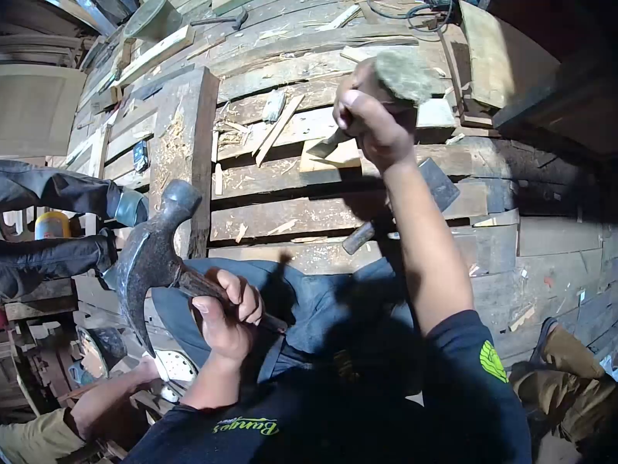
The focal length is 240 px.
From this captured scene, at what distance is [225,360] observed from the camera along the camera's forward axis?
9.32 inches

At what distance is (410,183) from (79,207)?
0.733 m

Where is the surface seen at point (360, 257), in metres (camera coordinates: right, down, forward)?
(0.108, 0.052, 0.486)

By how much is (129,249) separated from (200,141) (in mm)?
461

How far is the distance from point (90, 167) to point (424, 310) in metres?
1.189

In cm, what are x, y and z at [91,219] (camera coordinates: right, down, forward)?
(-86.4, -5.9, 65.0)

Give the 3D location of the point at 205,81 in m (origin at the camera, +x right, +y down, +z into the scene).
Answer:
(-0.241, -0.370, 0.456)

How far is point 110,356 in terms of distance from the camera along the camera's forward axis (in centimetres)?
59.3

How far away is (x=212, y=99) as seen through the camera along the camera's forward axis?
504 millimetres

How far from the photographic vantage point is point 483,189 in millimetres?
415

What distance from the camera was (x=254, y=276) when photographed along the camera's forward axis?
0.476 m

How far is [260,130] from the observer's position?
509 millimetres

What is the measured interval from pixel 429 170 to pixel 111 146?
103.5 cm

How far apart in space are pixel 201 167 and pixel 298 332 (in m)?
0.438

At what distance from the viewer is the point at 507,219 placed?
0.474 meters

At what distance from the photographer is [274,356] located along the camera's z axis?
412 mm

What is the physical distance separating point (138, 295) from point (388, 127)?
21.9 centimetres

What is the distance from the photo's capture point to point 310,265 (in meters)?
0.508
